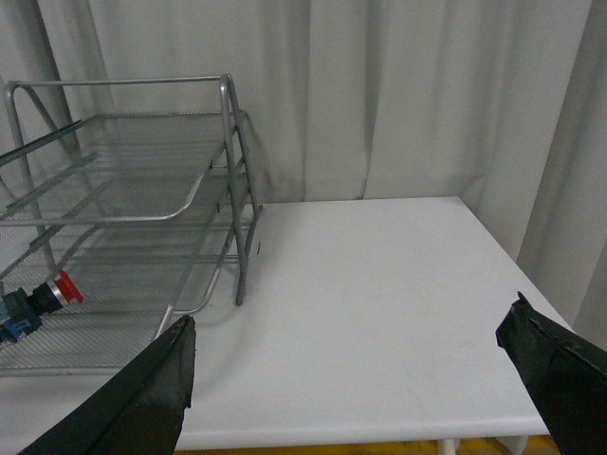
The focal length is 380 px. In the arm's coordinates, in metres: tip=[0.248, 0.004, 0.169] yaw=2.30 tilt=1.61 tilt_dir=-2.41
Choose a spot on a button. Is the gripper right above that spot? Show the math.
Button: pixel (38, 299)
Going straight down, the gripper lands: below the image
Error right in the image ≈ -0.261 m
Error up in the image ≈ 0.201 m
Image right, in the arm's axes = (cos(yaw), sin(yaw)) = (cos(2.30), sin(2.30)) = (-0.666, 0.746)
Image up, in the arm's axes = (-sin(yaw), cos(yaw)) = (-0.746, -0.666)
Move = error right × image right + error up × image up = -0.261 × (-0.666, 0.746) + 0.201 × (-0.746, -0.666) = (0.024, -0.329) m
Goal = tip + move = (0.248, 0.004) + (0.024, -0.329) = (0.272, -0.325) m
Length of the move = √(0.024² + (-0.329)²) = 0.330 m
Lined up (within 0.02 m)? 0.330 ≥ 0.02, so no
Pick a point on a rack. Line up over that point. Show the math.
Rack: pixel (232, 190)
Going straight down, the gripper lands: below the image
Error right in the image ≈ -0.106 m
Error up in the image ≈ 0.389 m
Image right, in the arm's axes = (cos(yaw), sin(yaw)) = (cos(2.30), sin(2.30)) = (-0.666, 0.746)
Image up, in the arm's axes = (-sin(yaw), cos(yaw)) = (-0.746, -0.666)
Move = error right × image right + error up × image up = -0.106 × (-0.666, 0.746) + 0.389 × (-0.746, -0.666) = (-0.220, -0.338) m
Goal = tip + move = (0.248, 0.004) + (-0.220, -0.338) = (0.028, -0.334) m
Length of the move = √((-0.220)² + (-0.338)²) = 0.403 m
Already lined up (within 0.02 m)? 0.403 ≥ 0.02, so no
